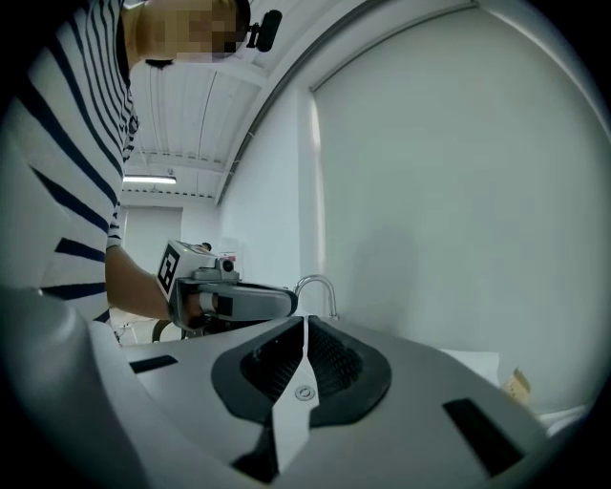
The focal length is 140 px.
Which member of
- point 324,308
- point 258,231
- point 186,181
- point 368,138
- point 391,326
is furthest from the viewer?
point 186,181

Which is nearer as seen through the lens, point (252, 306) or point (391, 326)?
point (252, 306)

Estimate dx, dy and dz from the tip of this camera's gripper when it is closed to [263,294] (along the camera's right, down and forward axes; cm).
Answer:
(-3.2, -0.8, 1.9)

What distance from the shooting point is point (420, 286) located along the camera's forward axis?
0.43 m

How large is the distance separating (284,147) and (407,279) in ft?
3.42

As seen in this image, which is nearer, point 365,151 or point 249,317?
point 249,317

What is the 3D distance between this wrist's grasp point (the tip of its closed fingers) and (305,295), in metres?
0.63

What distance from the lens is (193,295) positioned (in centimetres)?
13.1

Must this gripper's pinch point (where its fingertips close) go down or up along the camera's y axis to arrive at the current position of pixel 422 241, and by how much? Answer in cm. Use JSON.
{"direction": "up", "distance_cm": 6.7}

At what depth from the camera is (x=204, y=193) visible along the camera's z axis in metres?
3.34

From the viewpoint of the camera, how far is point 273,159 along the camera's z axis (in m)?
1.01

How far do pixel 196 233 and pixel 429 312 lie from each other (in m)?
4.52

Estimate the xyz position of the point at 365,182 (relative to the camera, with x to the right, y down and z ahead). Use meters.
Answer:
(0.271, -0.289, 0.613)

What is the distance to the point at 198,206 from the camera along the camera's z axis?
3384mm

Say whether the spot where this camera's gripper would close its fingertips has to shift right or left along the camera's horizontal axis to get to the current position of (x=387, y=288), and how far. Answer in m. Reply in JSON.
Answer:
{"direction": "right", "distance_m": 0.331}

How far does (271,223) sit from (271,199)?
0.18 meters

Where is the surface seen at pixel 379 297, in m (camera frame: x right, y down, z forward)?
(0.304, 0.219, 0.546)

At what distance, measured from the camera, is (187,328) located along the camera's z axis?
12.7 centimetres

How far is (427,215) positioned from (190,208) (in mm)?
4680

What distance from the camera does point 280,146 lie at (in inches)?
36.87

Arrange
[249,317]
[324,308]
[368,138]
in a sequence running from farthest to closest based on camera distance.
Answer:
[324,308], [368,138], [249,317]

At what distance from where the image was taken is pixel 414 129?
414mm

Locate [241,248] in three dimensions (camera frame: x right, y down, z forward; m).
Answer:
(-0.703, 0.040, 1.462)

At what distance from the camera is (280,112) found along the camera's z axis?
1.00m

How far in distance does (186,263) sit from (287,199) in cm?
72.8

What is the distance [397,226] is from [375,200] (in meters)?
0.15

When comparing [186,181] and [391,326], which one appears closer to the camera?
[391,326]
